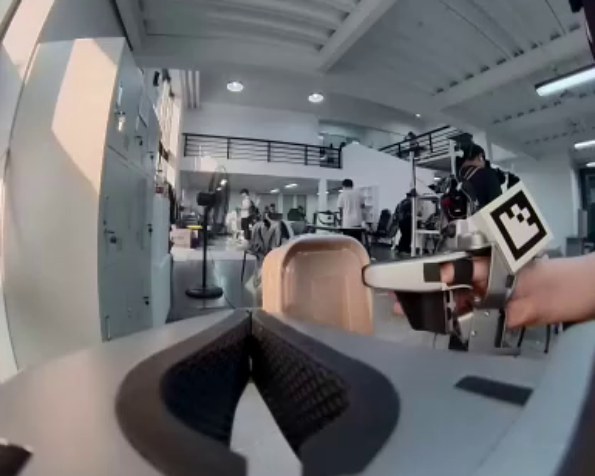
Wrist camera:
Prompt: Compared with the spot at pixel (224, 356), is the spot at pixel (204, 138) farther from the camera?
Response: Yes.

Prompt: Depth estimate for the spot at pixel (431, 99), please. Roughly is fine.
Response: 2.9 m.

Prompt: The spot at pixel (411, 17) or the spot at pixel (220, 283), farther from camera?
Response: The spot at pixel (220, 283).

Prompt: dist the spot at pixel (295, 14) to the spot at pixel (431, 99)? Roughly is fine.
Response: 2.4 m.

